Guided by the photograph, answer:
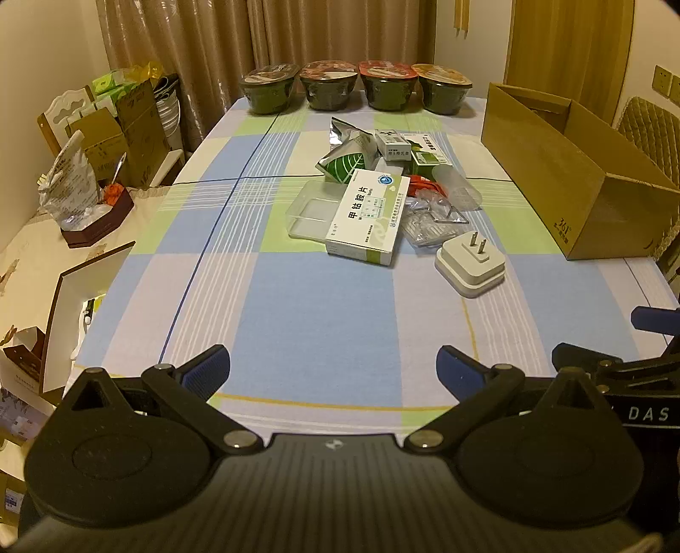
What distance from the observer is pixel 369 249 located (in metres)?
0.33

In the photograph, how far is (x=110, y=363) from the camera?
26.6cm

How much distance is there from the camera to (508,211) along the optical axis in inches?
15.65

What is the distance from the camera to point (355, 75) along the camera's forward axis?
595mm

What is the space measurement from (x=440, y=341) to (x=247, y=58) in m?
1.38

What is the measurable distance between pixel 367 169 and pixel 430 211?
0.346 ft

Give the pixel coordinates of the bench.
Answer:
(298, 323)

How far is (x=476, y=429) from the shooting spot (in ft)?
0.21

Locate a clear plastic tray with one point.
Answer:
[307, 208]

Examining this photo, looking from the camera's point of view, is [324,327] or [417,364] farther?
[324,327]

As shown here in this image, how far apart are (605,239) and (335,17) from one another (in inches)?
52.34

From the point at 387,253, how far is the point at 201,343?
20.9 cm

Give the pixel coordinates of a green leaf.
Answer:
(343, 166)

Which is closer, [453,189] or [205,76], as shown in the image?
[453,189]

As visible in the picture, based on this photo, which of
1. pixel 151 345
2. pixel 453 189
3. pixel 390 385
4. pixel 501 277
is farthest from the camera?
pixel 453 189

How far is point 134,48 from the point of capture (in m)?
1.00

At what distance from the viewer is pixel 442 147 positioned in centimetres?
52.6

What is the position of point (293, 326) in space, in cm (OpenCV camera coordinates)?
(-3.7, 5.2, 29.6)

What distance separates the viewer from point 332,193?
429mm

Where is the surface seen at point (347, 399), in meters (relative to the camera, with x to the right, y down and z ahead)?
(0.012, 0.106, 0.248)
